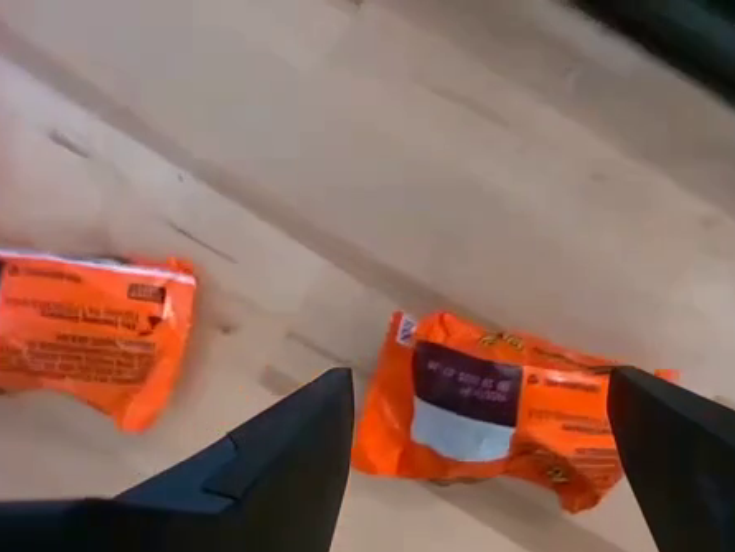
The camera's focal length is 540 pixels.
Tell me if the tool tip is pointed at the orange wrapper at (486, 397) with no more than 1 in of miss. Write 1 for yes and 0 for no. Answer: 1
